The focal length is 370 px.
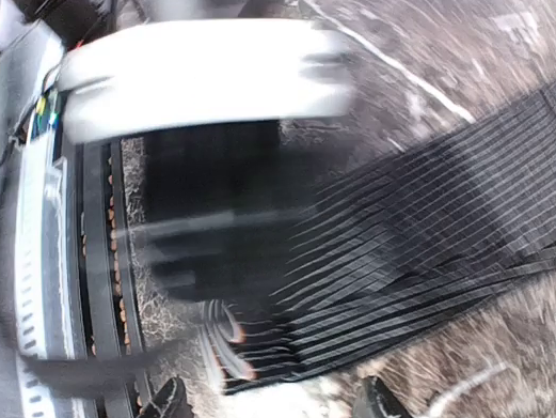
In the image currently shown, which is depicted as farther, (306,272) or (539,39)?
(539,39)

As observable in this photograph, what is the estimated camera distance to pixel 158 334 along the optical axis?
195mm

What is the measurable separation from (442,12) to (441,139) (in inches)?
4.78

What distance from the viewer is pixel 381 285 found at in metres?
0.162

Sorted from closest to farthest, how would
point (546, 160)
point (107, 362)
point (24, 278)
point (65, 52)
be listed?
point (546, 160), point (107, 362), point (24, 278), point (65, 52)

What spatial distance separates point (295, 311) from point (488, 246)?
0.329ft

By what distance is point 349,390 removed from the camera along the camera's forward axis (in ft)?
0.508

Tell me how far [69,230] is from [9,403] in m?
0.151

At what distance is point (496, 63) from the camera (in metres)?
0.201

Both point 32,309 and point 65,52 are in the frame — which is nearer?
point 32,309

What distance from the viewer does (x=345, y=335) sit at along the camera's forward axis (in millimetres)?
161

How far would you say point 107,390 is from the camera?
189 mm

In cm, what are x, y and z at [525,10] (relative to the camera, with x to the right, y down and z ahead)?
(19.2, -15.6, 21.1)

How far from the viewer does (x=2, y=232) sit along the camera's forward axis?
0.913 ft

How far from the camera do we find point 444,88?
205 mm

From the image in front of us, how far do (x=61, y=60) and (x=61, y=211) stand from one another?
241mm

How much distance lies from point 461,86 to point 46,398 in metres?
0.346

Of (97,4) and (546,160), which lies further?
(97,4)

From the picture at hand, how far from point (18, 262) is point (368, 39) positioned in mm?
329

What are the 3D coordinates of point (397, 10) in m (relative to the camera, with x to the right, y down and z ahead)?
(0.092, -0.153, 0.244)

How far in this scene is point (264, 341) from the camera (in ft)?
0.554

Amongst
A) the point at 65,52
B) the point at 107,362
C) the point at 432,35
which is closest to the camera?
the point at 107,362

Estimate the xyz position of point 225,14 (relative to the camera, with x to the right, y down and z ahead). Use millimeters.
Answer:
(-16, -61, 103)
